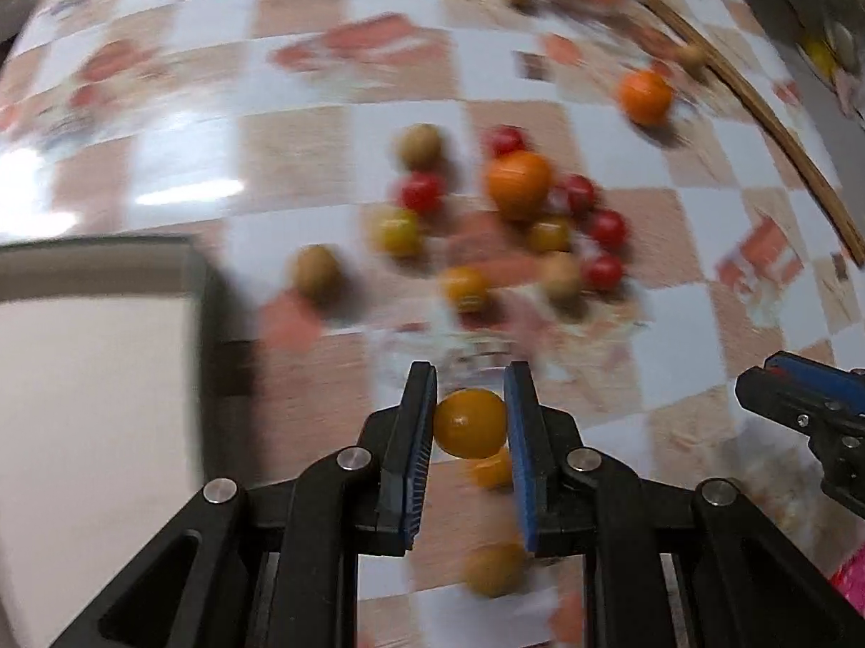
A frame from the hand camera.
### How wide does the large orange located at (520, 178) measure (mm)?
31 mm

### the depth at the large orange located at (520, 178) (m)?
0.200 m

